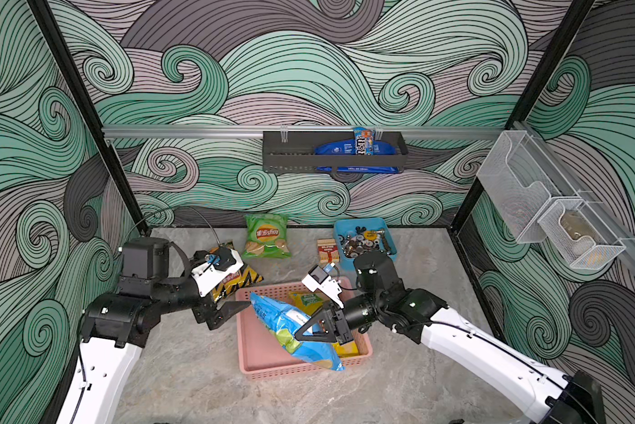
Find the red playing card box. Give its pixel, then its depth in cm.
(328, 253), 113.5 cm
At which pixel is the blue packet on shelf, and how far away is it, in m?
(339, 147), 0.947 m
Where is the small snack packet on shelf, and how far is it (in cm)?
(364, 135), 92.5 cm
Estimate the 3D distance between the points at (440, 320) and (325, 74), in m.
0.686
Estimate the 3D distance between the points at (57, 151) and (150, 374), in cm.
61.1
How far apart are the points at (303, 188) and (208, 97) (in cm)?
41.7
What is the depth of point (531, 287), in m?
0.910
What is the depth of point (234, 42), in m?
0.813
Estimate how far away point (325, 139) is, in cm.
97.2
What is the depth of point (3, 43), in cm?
66.3
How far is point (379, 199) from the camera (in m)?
1.194
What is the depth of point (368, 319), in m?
0.616
